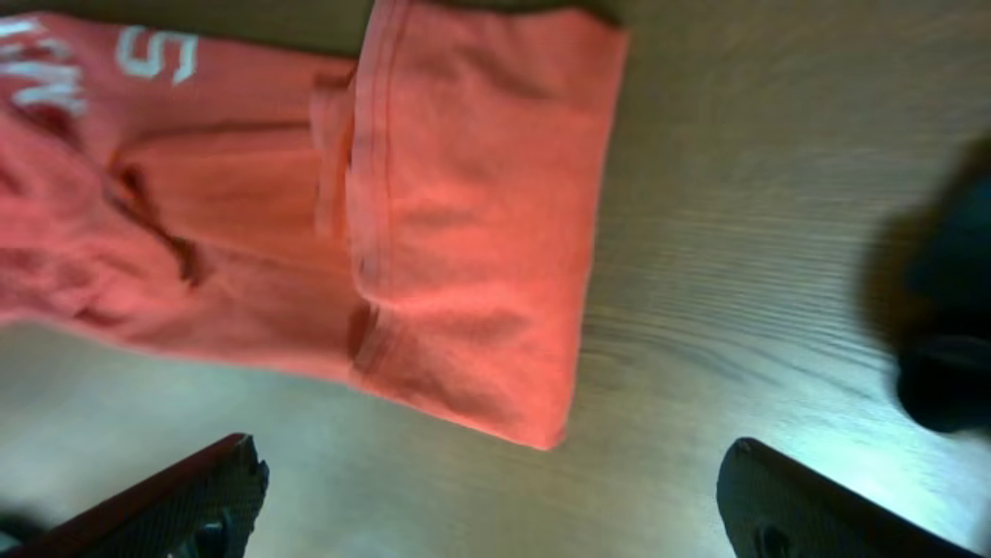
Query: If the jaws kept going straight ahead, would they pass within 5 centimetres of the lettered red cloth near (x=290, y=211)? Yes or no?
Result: No.
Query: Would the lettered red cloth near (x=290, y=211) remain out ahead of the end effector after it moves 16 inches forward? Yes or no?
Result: No.
